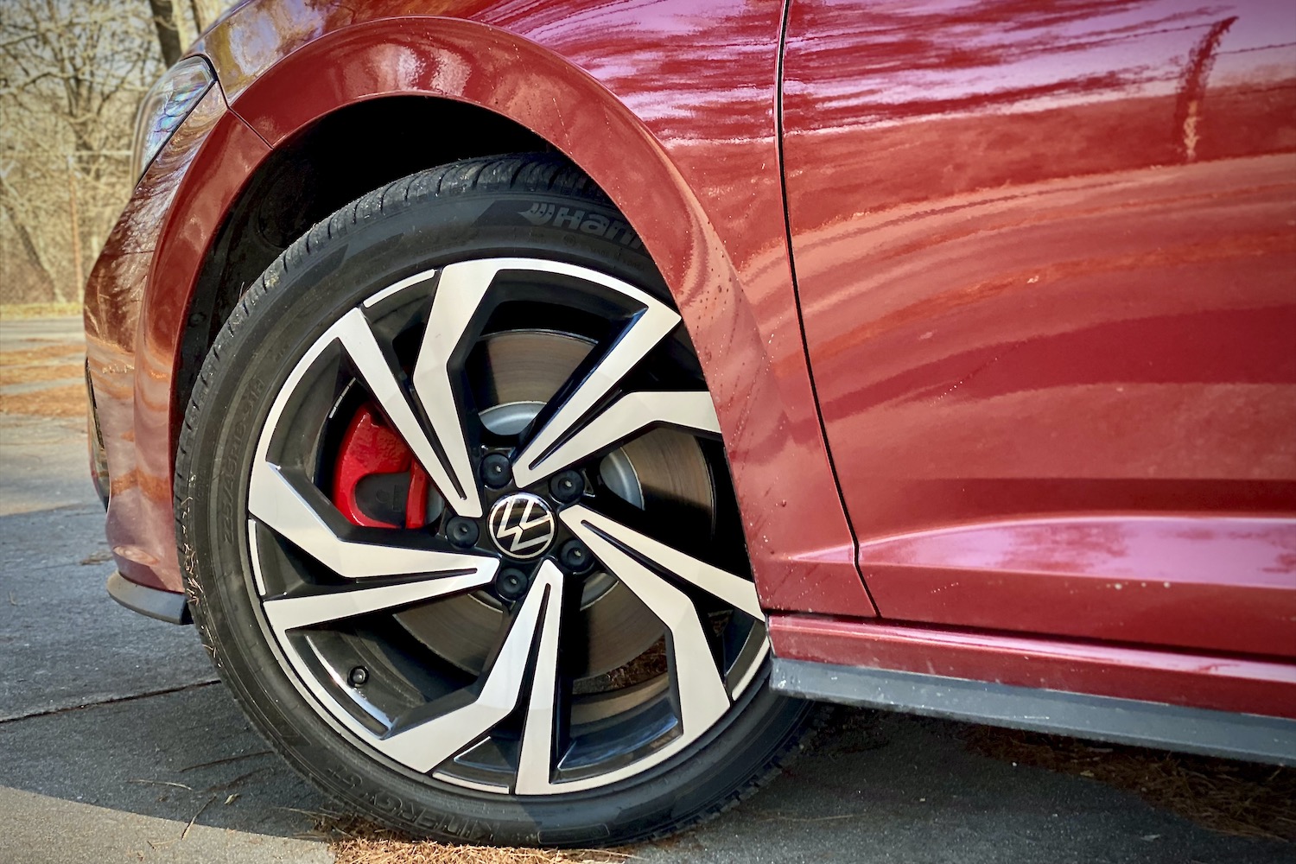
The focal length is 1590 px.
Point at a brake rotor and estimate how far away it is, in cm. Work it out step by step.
Pixel: (622, 473)
Edges: (363, 409), (661, 625)
Size in the image = √((661 − 363)² + (625 − 409)²) = 368 px
Actual size ≈ 36.0 cm
Distance = focal length × actual size / size in the image = 1590 × 36.0 / 368 = 155.5 cm
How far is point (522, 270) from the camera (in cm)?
142.9
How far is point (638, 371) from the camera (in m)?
1.420
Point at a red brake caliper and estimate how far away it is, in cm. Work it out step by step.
Pixel: (372, 461)
Edges: (352, 417), (406, 527)
Size in the image = √((406 − 352)² + (527 − 417)²) = 123 px
Actual size ≈ 12.0 cm
Distance = focal length × actual size / size in the image = 1590 × 12.0 / 123 = 155.1 cm
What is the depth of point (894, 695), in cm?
131.9
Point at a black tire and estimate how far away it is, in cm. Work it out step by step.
Pixel: (227, 537)
Edges: (331, 217), (554, 843)
Size in the image = √((554 − 331)² + (843 − 217)²) = 665 px
Actual size ≈ 61.8 cm
Distance = focal length × actual size / size in the image = 1590 × 61.8 / 665 = 147.8 cm
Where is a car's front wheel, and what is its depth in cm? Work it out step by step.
Pixel: (477, 524)
Edges: (358, 202), (606, 840)
Size in the image = √((606 − 358)² + (840 − 202)²) = 685 px
Actual size ≈ 63.6 cm
Distance = focal length × actual size / size in the image = 1590 × 63.6 / 685 = 147.6 cm
